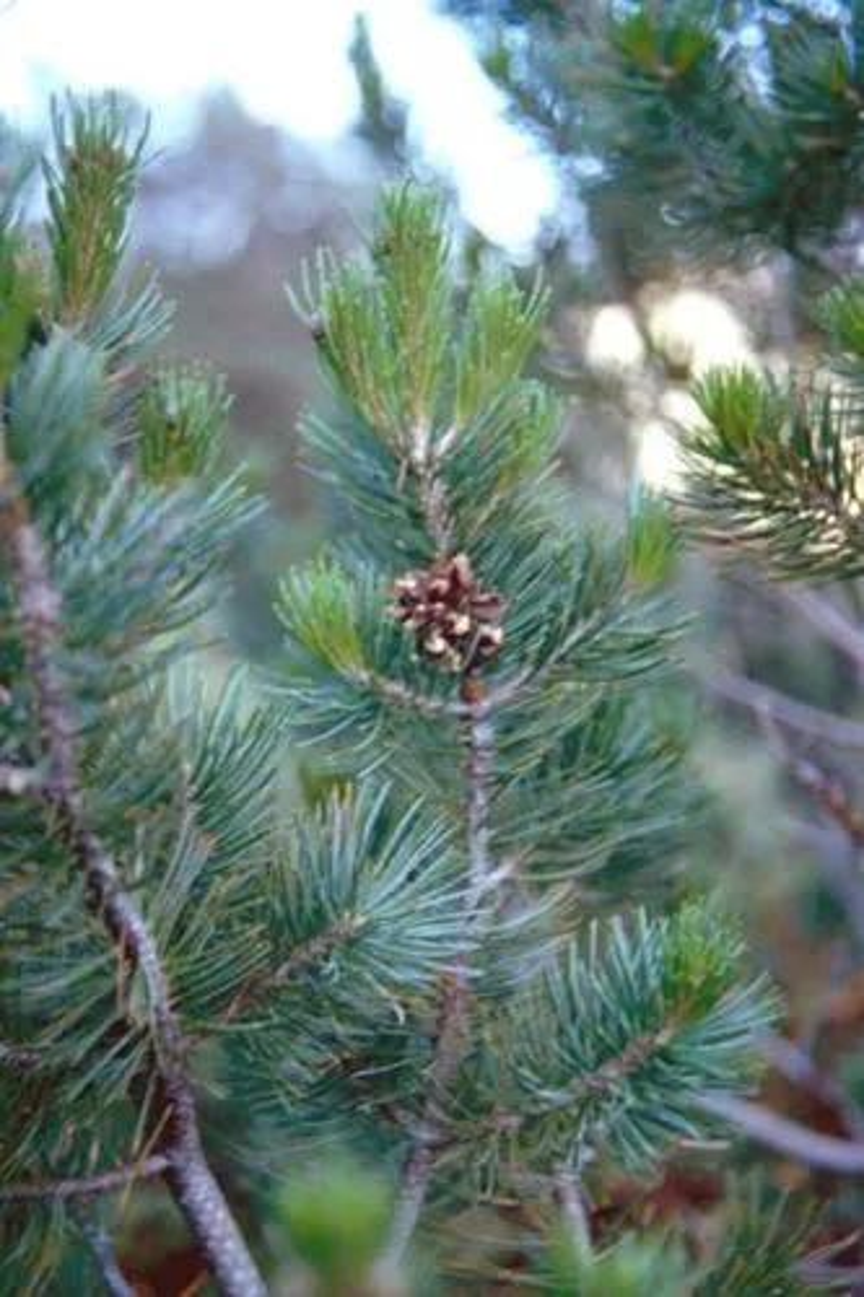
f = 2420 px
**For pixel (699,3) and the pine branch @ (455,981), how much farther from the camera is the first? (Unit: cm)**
About 21.8 centimeters.

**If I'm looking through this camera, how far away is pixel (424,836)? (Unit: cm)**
About 85.1 centimeters.

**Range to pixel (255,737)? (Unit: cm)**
About 85.6 centimeters.

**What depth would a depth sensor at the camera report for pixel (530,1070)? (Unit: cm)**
About 86.8 centimeters.

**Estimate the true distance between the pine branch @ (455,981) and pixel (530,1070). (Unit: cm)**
About 4.2 centimeters.

